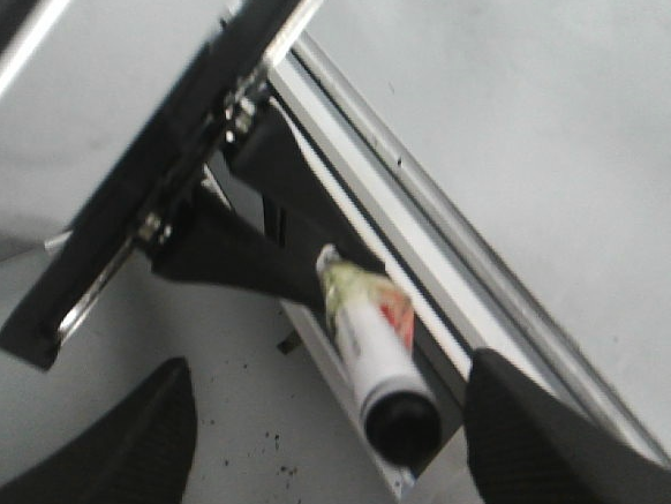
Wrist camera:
Find the distance between point (664, 361) and the camera. 20.8 centimeters.
Between point (202, 112) and point (180, 17), which is nearer the lens? Point (180, 17).
What's the distance from my viewpoint to point (640, 9)? 16.1 centimeters.
Camera-to-point (176, 258) range? 16.7 centimeters.
